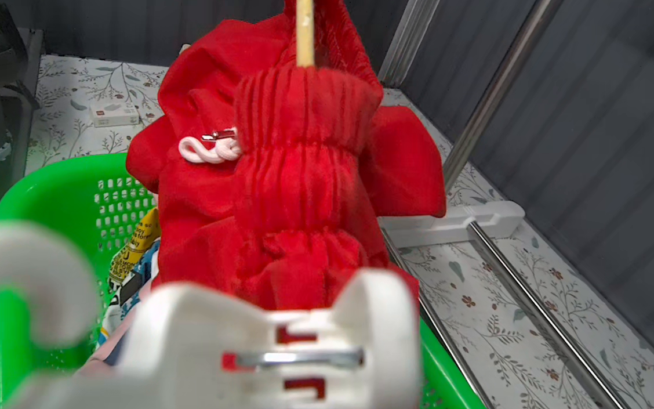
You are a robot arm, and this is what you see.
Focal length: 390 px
Along the camera's viewing axis, the point at (153, 93) is 57.5 cm out.
The straight-line distance between the point at (542, 393) and the point at (235, 345) is 45.1 cm.
In camera coordinates, the point at (602, 15) has a depth of 59.2 cm.
The scene depth at the point at (562, 89) is 65.1 cm.
